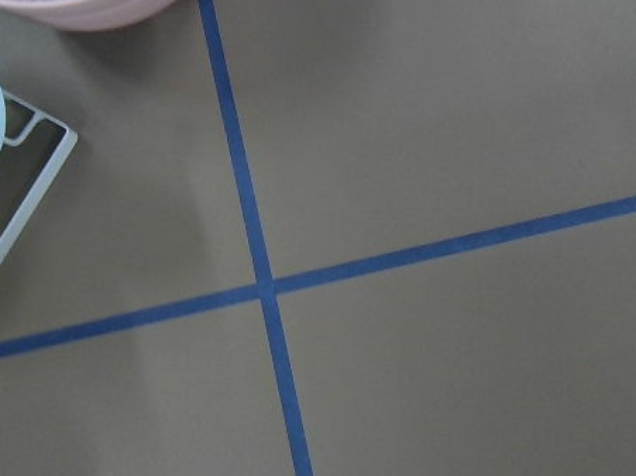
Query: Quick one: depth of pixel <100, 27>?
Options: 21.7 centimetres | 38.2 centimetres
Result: 38.2 centimetres
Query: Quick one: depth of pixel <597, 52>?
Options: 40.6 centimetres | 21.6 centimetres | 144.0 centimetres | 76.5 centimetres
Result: 40.6 centimetres
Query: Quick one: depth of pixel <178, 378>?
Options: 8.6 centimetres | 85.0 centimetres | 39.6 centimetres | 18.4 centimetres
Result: 39.6 centimetres
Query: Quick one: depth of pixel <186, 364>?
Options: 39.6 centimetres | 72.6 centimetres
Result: 39.6 centimetres
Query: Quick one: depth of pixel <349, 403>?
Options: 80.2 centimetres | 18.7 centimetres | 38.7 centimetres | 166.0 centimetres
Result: 38.7 centimetres
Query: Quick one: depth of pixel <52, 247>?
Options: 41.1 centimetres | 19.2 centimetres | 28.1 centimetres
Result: 41.1 centimetres
